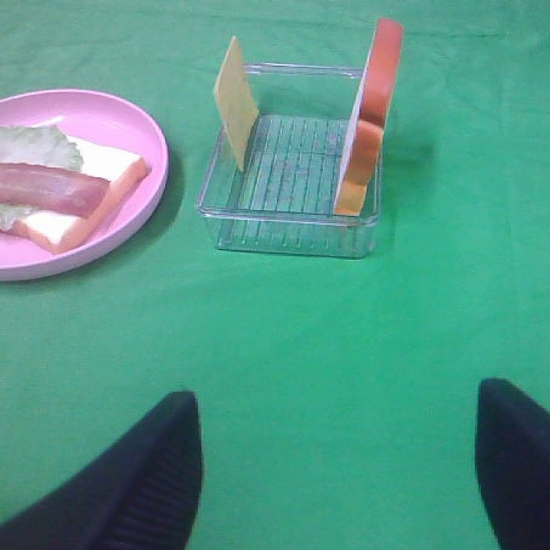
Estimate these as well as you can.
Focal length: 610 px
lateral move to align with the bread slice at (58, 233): Left 19.2 cm
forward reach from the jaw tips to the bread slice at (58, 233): 32.9 cm
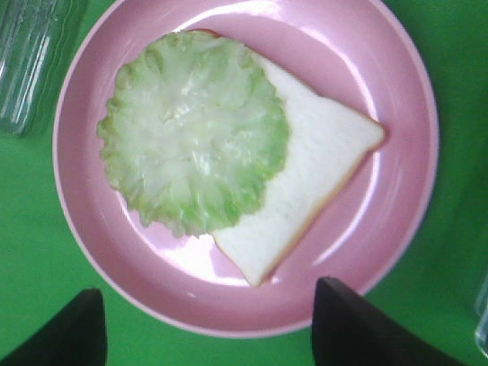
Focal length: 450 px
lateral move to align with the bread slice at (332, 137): Right 7.0 cm
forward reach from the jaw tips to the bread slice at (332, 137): 12.5 cm
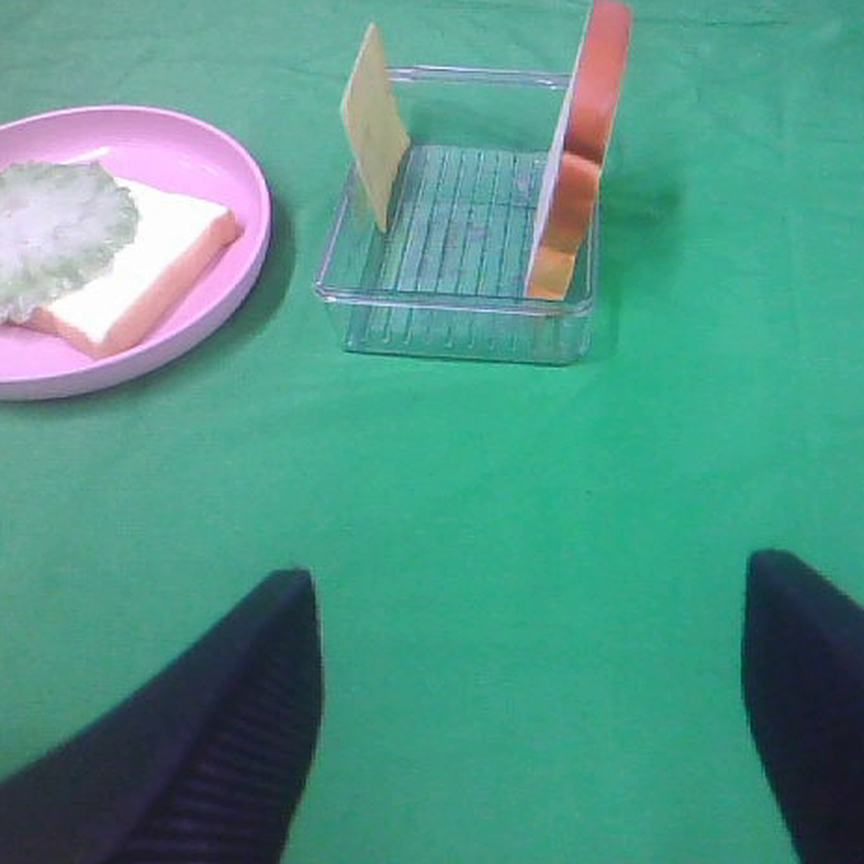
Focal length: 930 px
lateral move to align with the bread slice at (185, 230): Left 16.7 cm
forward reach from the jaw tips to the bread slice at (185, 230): 38.9 cm
